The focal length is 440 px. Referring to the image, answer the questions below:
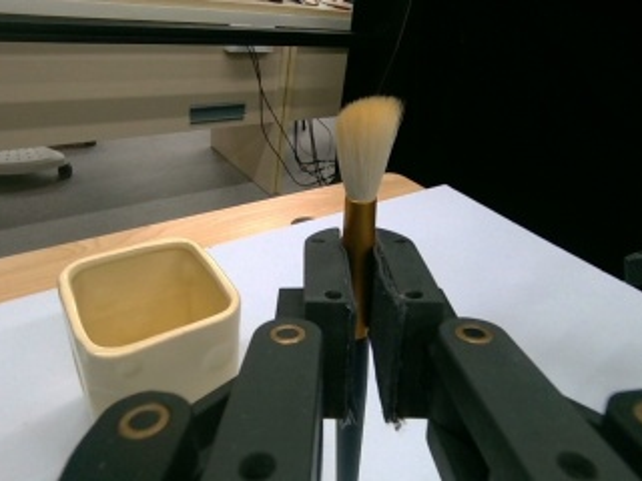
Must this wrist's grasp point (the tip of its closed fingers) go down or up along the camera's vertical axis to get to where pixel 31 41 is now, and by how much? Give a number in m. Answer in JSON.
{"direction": "up", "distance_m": 0.397}

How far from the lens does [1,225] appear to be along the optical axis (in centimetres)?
138.5

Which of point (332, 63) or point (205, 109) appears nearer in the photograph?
point (205, 109)

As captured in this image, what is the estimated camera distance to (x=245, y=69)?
1.484 metres

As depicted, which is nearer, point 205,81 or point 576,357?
point 576,357

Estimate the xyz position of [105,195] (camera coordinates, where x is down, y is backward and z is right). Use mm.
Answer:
(-171, -1624, -816)

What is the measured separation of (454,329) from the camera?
0.239 ft

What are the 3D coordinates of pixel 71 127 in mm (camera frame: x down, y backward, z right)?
(-333, -1254, -732)

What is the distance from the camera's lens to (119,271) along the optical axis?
0.257m

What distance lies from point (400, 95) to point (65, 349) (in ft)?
4.538

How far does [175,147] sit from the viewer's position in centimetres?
208.2

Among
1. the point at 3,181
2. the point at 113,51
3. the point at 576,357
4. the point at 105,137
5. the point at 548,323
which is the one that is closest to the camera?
the point at 576,357

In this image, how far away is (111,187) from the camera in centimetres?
168.6

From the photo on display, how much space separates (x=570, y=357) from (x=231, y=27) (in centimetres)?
103.4

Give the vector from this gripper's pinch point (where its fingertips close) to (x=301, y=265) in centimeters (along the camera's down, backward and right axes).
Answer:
(1.9, -34.0, -2.7)

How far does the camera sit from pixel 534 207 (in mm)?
1276

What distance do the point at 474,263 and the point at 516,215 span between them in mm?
930

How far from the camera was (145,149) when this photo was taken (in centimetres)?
201.9

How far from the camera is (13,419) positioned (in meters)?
0.270

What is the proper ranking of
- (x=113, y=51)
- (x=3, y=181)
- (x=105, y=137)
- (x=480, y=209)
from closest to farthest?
(x=480, y=209) → (x=113, y=51) → (x=105, y=137) → (x=3, y=181)

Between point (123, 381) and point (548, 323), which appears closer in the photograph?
point (123, 381)

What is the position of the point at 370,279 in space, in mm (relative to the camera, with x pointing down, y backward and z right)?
(9, -103, 12)

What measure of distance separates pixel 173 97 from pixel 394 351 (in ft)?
4.829

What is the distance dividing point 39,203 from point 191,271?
5.095ft

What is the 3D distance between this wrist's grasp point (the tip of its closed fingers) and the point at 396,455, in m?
0.227

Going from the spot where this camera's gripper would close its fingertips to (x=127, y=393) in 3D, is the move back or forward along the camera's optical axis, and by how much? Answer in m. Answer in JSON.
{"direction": "forward", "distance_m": 0.091}
